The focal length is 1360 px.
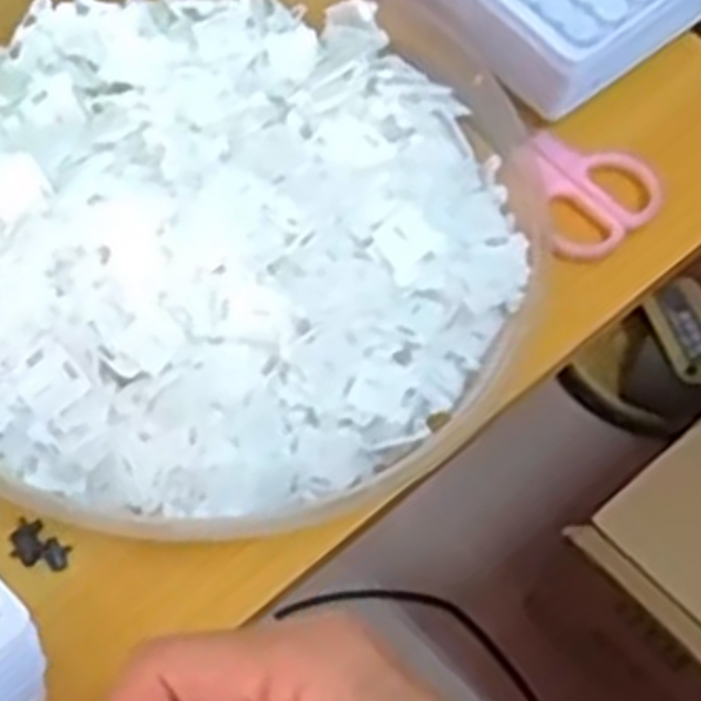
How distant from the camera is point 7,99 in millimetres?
473

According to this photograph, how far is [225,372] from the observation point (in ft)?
1.40

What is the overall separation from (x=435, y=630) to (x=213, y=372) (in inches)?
22.41

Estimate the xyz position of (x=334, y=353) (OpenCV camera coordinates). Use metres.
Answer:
(-0.005, 0.001, 0.433)

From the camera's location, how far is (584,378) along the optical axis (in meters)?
1.04

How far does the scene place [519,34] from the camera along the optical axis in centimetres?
51.1

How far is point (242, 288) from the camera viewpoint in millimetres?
431

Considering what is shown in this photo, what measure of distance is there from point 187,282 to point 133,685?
0.545ft

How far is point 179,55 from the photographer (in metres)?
0.48

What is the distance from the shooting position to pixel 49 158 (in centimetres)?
46.6

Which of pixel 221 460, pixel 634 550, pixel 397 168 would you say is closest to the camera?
pixel 221 460

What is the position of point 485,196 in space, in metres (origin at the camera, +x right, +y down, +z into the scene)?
(0.044, -0.050, 0.475)

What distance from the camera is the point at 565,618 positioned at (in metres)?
0.95

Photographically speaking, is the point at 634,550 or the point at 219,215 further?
the point at 634,550

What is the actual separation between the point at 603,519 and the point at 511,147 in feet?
1.28

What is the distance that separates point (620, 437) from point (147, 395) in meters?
0.67

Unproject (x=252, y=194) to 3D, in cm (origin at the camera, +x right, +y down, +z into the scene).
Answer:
(-3.2, -4.9, 44.5)

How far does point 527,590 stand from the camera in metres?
0.97

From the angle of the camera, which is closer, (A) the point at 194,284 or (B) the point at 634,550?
(A) the point at 194,284

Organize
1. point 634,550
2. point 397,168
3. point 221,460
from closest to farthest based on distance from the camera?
point 221,460 → point 397,168 → point 634,550

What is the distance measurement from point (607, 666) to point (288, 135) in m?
0.57

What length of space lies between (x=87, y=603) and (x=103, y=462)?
44 millimetres
